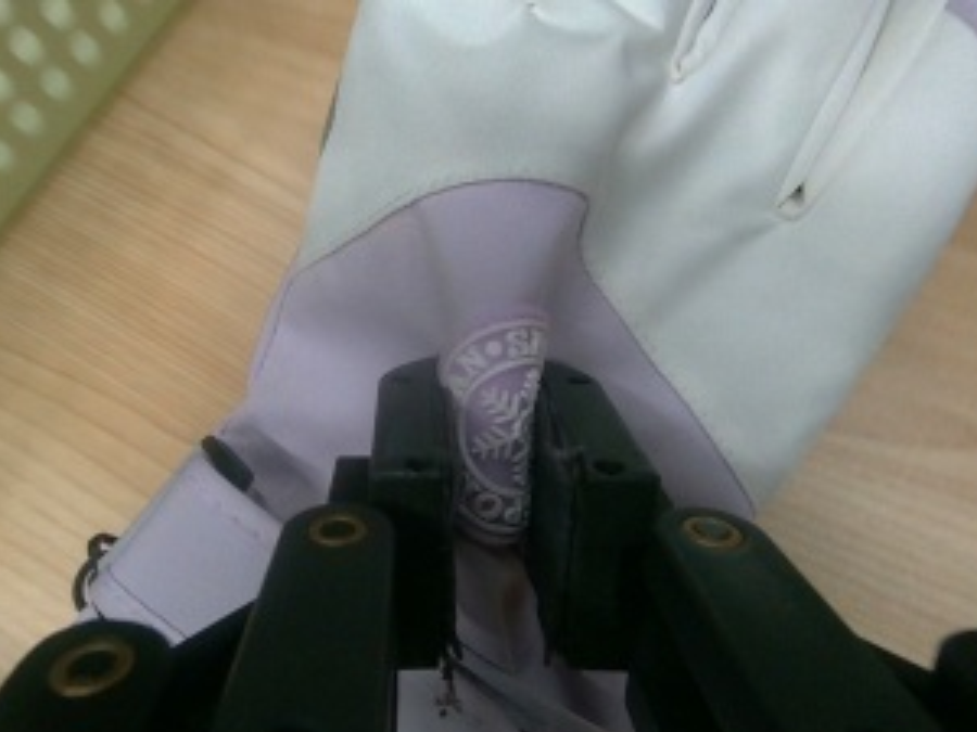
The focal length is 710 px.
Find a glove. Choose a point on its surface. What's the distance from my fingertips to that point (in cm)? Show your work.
Where the fingertips would meet: pixel (467, 444), depth ≈ 11.2 cm
Glove: pixel (646, 187), depth ≈ 9.9 cm
Ahead = object depth - fingertip depth = 9.9 - 11.2 = -1.3 cm
Right of the fingertips ≈ 2.4 cm
Down from the fingertips ≈ -3.7 cm
Total distance = sqrt(ahead^2 + right^2 + down^2) = sqrt((-1.3)^2 + 2.4^2 + (-3.7)^2) = 4.6 cm
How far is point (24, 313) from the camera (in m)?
0.222
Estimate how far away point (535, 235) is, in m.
0.093
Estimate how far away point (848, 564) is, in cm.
17.1
